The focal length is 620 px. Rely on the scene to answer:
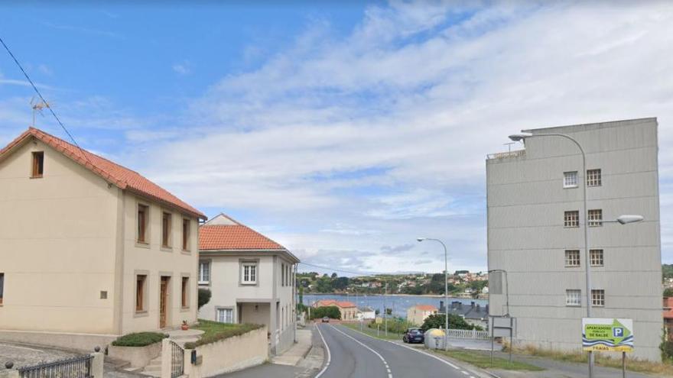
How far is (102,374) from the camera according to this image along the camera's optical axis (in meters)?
15.6

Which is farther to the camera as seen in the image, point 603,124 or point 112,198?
point 603,124

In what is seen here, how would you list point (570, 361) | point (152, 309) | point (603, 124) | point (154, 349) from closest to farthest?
point (154, 349)
point (152, 309)
point (570, 361)
point (603, 124)

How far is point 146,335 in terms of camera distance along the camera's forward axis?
21.2 m

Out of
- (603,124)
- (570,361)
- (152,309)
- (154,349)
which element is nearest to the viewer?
(154,349)

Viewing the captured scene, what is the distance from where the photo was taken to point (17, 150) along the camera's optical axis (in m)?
23.5

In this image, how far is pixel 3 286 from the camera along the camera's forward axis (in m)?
23.2

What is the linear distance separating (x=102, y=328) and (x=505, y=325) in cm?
1800

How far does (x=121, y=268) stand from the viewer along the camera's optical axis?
2244cm

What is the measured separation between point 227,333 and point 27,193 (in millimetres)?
9233

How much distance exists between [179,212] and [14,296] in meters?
7.91

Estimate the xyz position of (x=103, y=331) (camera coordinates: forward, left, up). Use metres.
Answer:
(21.81, 8.24, -5.06)

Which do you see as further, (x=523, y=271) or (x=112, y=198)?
(x=523, y=271)

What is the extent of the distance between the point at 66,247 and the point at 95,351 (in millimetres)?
8424

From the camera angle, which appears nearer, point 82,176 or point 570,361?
point 82,176

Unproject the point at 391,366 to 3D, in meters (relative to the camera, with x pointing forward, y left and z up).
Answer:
(30.42, -2.74, -8.75)

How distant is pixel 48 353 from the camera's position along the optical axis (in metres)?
19.2

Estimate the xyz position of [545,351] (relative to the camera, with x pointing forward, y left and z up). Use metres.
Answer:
(41.38, -14.03, -10.93)

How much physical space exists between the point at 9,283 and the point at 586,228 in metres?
20.5

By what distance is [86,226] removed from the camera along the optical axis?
22562mm

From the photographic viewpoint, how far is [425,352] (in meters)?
41.7

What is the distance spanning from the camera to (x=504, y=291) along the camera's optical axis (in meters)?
45.2

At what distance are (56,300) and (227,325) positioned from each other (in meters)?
9.65
